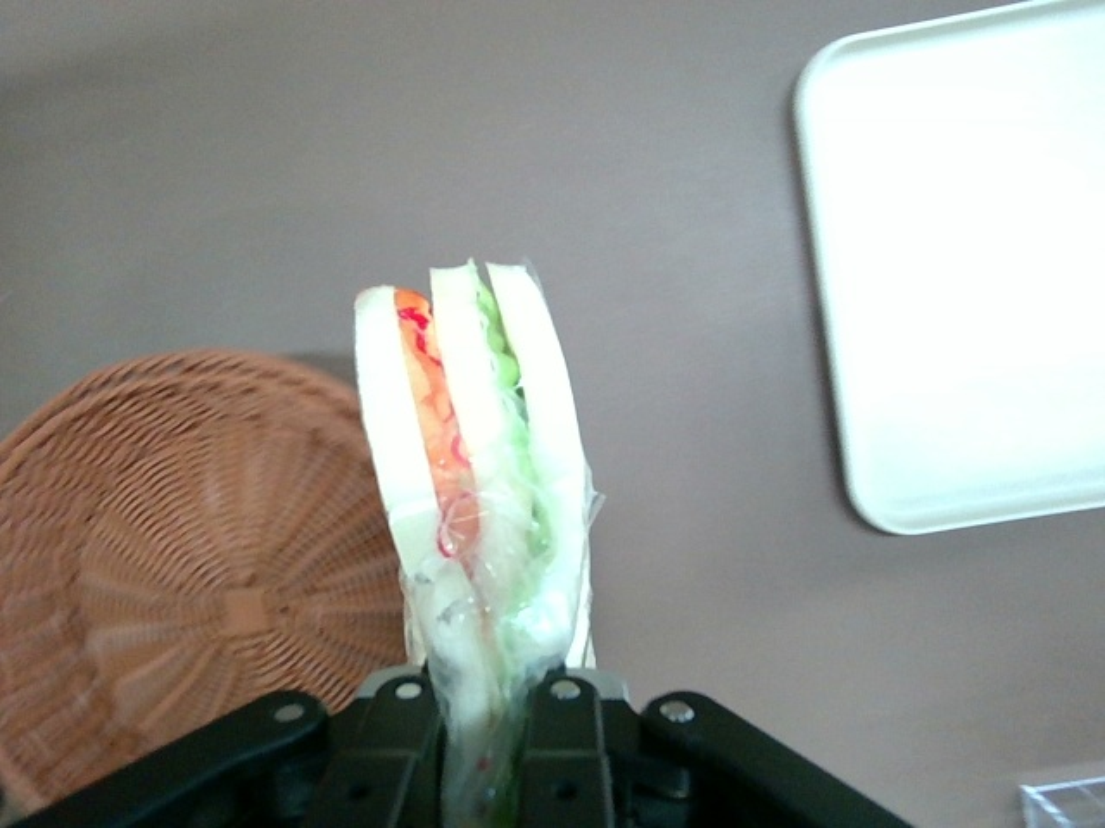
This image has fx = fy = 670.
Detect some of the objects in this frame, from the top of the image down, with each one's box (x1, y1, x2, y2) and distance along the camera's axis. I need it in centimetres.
- white tray: [796, 0, 1105, 533]; 35.3 cm
- brown wicker basket: [0, 350, 404, 809]; 37.6 cm

